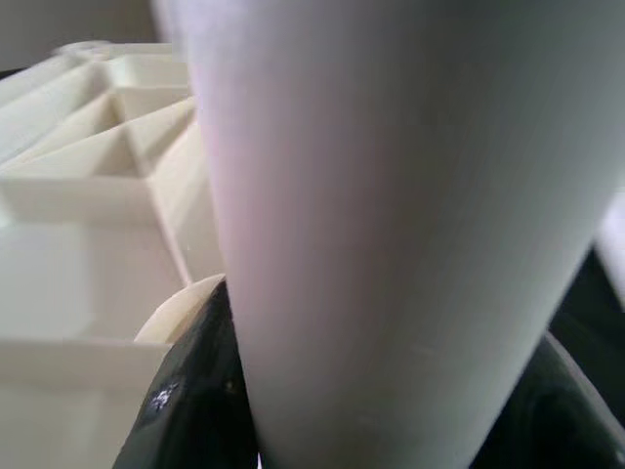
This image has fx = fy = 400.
Weighing the spot at (335,200) against the spot at (19,226) for camera distance, the nearer is the spot at (335,200).
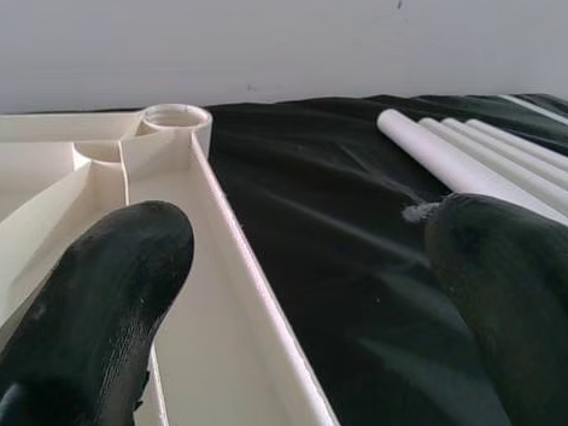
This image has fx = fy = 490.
Weighing the spot at (128,403) against the spot at (444,235) for camera distance, the nearer is the spot at (128,403).
